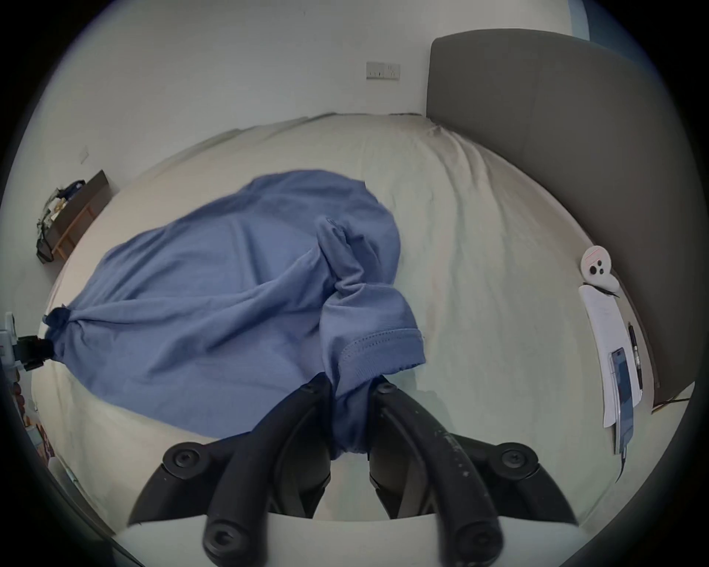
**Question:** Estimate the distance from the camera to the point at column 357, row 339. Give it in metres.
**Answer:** ~0.109 m

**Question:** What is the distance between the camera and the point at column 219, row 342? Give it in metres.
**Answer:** ~0.155 m

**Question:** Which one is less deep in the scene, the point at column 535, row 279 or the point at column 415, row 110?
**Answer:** the point at column 535, row 279

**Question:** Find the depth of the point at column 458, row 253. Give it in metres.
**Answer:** ~0.227 m

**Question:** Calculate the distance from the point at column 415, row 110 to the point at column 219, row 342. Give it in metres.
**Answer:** ~1.341 m

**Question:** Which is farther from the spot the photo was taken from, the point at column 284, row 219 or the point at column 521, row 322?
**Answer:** the point at column 284, row 219

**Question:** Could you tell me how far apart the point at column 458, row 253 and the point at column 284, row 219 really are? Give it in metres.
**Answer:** ~0.219 m

